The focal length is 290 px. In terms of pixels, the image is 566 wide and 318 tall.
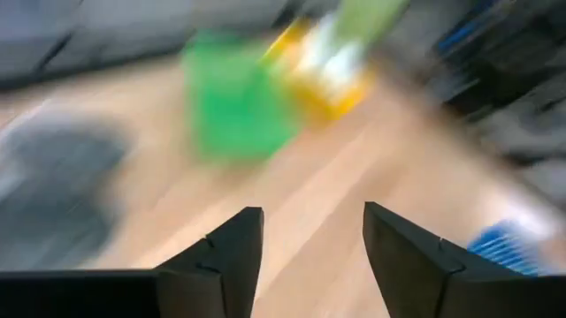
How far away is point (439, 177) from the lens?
538 mm

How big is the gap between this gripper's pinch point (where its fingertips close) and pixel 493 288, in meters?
0.067

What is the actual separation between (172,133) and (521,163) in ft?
2.513

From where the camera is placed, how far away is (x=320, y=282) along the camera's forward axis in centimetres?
30.8

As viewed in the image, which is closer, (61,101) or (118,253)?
(118,253)

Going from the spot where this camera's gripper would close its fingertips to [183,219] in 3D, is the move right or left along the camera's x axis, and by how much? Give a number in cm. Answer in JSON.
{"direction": "left", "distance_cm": 11.4}

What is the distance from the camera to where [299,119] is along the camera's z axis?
465mm

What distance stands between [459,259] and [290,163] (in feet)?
1.101

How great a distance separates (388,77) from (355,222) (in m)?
0.487

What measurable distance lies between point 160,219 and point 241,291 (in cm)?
23.4

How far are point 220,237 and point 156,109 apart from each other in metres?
0.336

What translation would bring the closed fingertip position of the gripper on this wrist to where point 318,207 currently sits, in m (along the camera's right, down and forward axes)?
(0.033, 0.039, 0.261)

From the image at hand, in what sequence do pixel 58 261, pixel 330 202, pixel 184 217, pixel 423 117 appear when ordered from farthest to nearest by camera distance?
1. pixel 423 117
2. pixel 330 202
3. pixel 184 217
4. pixel 58 261

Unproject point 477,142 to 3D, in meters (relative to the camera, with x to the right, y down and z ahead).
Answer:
(0.472, -0.048, 0.699)

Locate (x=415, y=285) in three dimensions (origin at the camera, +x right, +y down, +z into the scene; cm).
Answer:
(3.2, 3.0, 7.0)

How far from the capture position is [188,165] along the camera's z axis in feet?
1.085

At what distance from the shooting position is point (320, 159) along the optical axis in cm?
42.9

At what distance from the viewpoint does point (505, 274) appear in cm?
5.7

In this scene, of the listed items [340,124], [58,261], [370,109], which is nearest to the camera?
[58,261]

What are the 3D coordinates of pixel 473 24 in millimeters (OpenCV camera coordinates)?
(301, -221, 453)

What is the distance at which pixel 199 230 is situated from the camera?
290 millimetres

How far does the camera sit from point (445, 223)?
1.501ft

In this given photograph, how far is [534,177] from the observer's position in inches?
25.90

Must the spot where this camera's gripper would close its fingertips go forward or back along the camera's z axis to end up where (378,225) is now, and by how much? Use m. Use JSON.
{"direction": "back", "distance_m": 0.020}

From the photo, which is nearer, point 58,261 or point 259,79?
point 58,261

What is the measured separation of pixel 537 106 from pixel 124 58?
614mm
